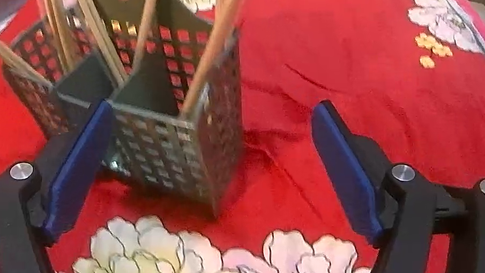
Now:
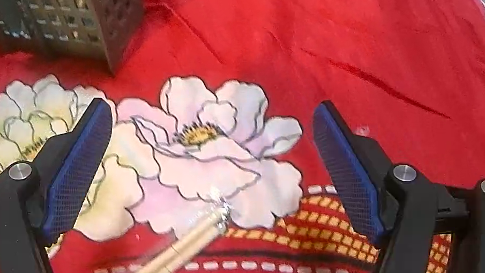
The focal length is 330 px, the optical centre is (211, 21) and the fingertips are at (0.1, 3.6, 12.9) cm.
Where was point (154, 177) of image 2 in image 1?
out of view
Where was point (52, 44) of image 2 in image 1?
[153, 184]
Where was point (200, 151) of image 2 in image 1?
out of view
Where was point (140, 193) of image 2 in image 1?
out of view
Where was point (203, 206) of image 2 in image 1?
out of view
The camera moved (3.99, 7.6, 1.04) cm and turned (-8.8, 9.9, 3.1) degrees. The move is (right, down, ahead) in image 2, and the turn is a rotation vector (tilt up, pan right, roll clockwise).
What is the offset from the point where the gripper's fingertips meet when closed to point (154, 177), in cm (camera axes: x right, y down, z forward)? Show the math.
Same point in image 1: out of view, so can't triangulate
Depth by eye ≈ 15.7 cm
Right of the camera ≈ -3.0 cm
Down from the camera ≈ 8.1 cm
From the fingertips = (right, down, depth) − fingertips = (-3.0, 8.1, 15.7) − (0.1, 3.6, 12.9) = (-3.1, 4.5, 2.8) cm
Would closing now pinch that exact spot? no
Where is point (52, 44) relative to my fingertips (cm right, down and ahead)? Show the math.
Same point in image 1: (153, 184)
Lens distortion: too large to triangulate
Depth by eye ≈ 22.4 cm
Right of the camera ≈ -11.8 cm
Down from the camera ≈ 1.7 cm
From the fingertips = (right, down, depth) − fingertips = (-11.8, 1.7, 22.4) − (0.1, 3.6, 12.9) = (-11.9, -1.9, 9.5) cm
Would closing now pinch that exact spot? no
